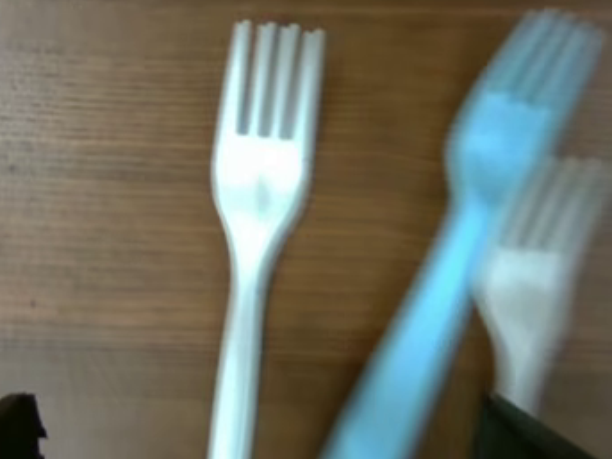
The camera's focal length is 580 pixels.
To line the gripper up with the white plastic fork seen at column 268, row 108, it should move 0 cm to the right and 3 cm up.
Measured along the approach axis, the fingertips are short of the white plastic fork seen at column 268, row 108 by 9 cm.
